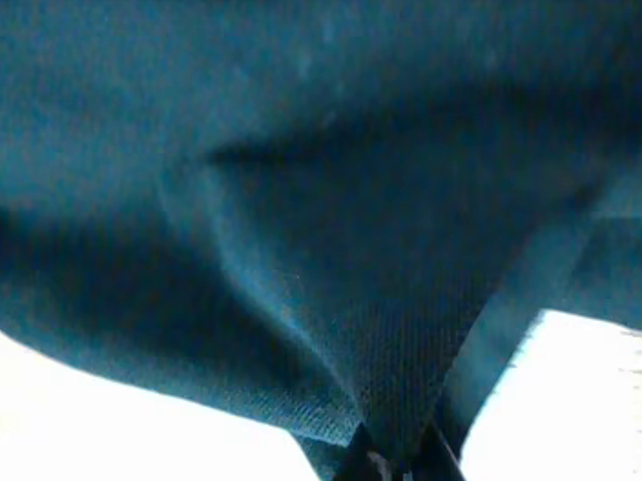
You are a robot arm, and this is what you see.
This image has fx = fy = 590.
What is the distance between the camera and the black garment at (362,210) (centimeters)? Around 16.4 cm.
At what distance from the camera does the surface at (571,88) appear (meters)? I'd estimate 0.146 m.
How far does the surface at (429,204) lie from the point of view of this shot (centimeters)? Somewhere near 15.8 cm.
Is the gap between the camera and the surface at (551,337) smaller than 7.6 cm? nope
